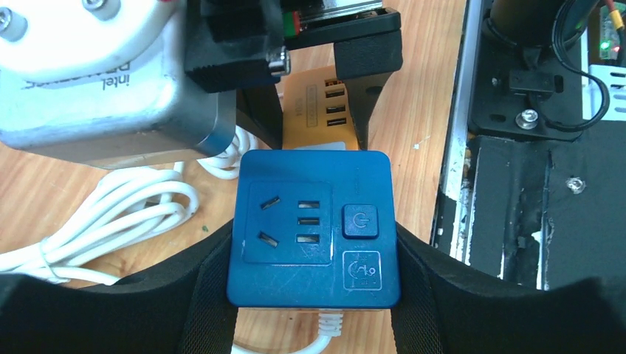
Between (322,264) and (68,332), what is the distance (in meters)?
0.07

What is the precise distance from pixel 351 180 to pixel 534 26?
19.7cm

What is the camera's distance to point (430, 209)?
0.21 metres

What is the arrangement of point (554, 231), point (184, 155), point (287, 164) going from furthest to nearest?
point (554, 231) → point (287, 164) → point (184, 155)

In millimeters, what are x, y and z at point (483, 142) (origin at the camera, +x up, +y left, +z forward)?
(27, -117, 225)

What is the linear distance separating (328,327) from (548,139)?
18.9cm

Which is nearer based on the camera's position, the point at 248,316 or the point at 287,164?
the point at 287,164

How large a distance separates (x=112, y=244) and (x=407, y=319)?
203 mm

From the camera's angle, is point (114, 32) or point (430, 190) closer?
point (114, 32)

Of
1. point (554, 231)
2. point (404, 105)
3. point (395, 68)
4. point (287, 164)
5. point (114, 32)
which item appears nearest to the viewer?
point (114, 32)

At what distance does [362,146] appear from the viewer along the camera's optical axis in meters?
0.20

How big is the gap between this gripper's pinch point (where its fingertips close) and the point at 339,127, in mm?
75

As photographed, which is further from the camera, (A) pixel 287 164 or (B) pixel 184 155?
(A) pixel 287 164

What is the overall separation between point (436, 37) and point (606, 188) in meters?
0.17

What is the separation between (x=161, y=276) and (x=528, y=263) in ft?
0.66

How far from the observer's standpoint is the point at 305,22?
10.1 cm

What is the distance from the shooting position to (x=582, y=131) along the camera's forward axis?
0.684 ft

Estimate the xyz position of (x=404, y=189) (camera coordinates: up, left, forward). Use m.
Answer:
(-0.007, -0.059, 0.220)

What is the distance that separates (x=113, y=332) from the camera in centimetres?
5.6

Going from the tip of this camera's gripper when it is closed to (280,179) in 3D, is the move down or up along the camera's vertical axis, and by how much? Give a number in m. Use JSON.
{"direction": "up", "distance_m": 0.019}

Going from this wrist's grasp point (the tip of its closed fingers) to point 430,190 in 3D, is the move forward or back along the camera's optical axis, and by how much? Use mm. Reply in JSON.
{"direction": "forward", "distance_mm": 68}

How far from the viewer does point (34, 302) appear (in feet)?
0.14

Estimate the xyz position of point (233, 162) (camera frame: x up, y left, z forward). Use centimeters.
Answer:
(1.2, 5.9, 22.3)

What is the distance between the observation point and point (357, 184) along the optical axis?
4.72 inches

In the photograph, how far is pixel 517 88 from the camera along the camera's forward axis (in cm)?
22.6

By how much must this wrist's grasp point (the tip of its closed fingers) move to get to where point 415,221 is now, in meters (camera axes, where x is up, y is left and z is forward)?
(-0.009, -0.065, 0.061)

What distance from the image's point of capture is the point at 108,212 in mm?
204
